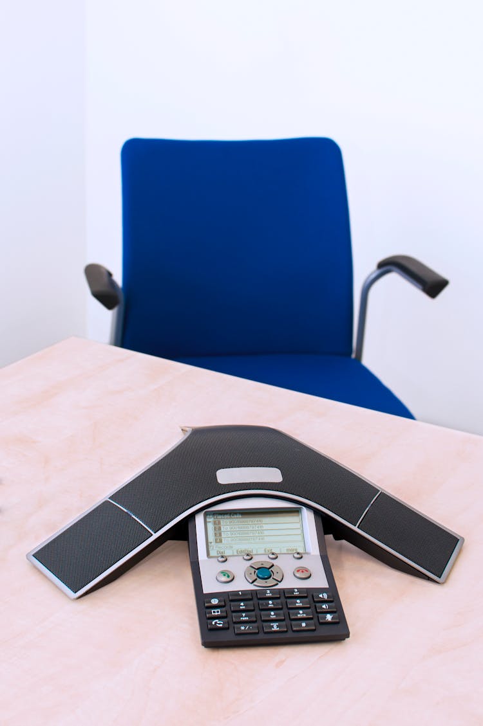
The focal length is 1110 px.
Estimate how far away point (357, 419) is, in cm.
119.8
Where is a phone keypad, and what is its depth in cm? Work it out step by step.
Pixel: (273, 612)
Edge pixels: (206, 612), (338, 612)
Span in pixels = 338 - 206 = 132 px
Real span ≈ 10.4 cm
Distance = focal length · real span / span in pixels = 1110 · 10.4 / 132 = 87.5 cm
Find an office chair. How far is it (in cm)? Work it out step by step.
Pixel: (245, 265)
Edge pixels: (123, 179), (411, 414)
Span in pixels = √((411 - 123)² + (414 - 179)²) = 372 px
Real span ≈ 60.0 cm
Distance = focal length · real span / span in pixels = 1110 · 60.0 / 372 = 179.0 cm
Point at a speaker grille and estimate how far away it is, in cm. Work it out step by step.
Pixel: (239, 450)
Edge pixels: (111, 498), (375, 487)
Span in pixels = √((375 - 111)² + (498 - 487)²) = 264 px
Real span ≈ 23.2 cm
Distance = focal length · real span / span in pixels = 1110 · 23.2 / 264 = 97.5 cm
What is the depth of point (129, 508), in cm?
93.6
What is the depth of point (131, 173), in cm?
171.5
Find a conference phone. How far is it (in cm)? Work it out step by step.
Pixel: (248, 534)
Edge pixels: (38, 544), (460, 537)
Span in pixels = √((460 - 38)² + (544 - 537)²) = 422 px
Real span ≈ 35.6 cm
Distance = focal length · real span / span in pixels = 1110 · 35.6 / 422 = 93.6 cm
